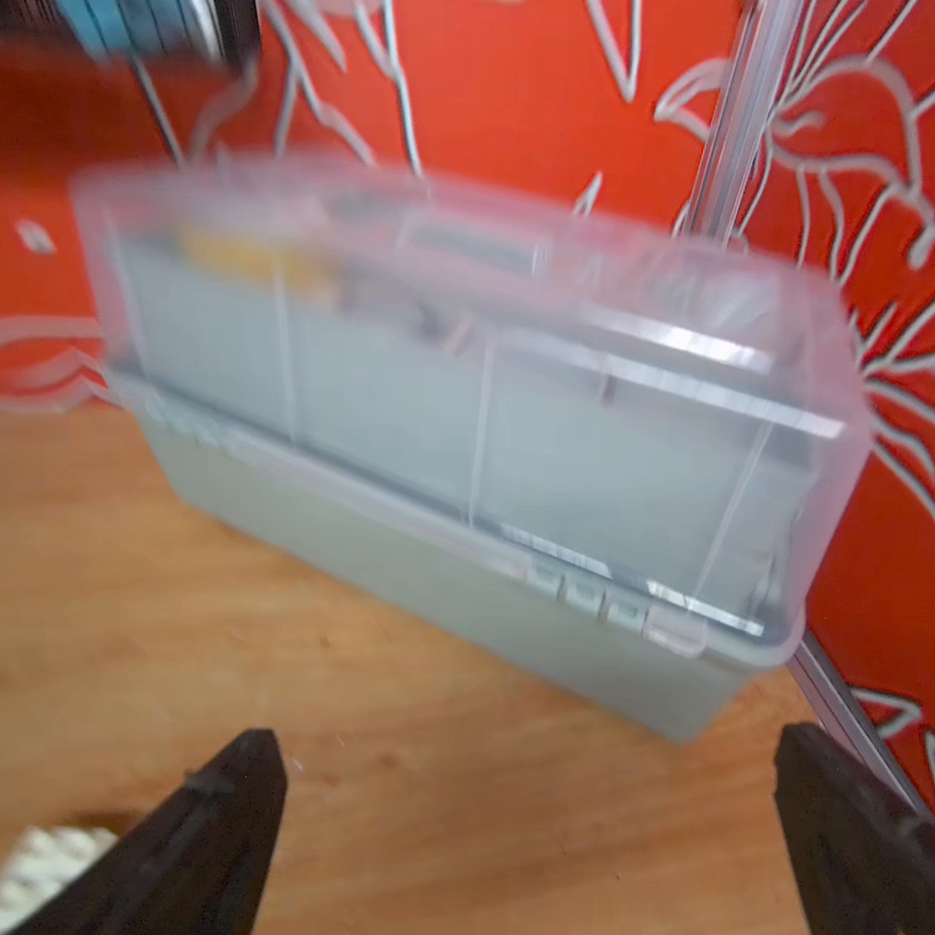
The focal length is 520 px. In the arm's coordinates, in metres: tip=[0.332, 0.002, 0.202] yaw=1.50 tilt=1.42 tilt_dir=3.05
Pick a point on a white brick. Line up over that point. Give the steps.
White brick: at (39, 870)
Where the gripper would land: below the picture
Offset right in the picture: about -0.174 m
Offset up in the picture: about 0.032 m
Picture right, in the arm's axes = (cos(yaw), sin(yaw)) = (cos(1.50), sin(1.50)) = (0.071, 0.997)
Picture up, in the arm's axes = (-sin(yaw), cos(yaw)) = (-0.997, 0.071)
Move = offset right * picture right + offset up * picture up = -0.174 * (0.071, 0.997) + 0.032 * (-0.997, 0.071) = (-0.044, -0.171) m
New position = tip + move = (0.332, 0.002) + (-0.044, -0.171) = (0.288, -0.169) m
Length of the move = sqrt((-0.044)^2 + (-0.171)^2) = 0.177 m
Lined up to begin with (within 0.02 m)? 0.177 >= 0.02, so no
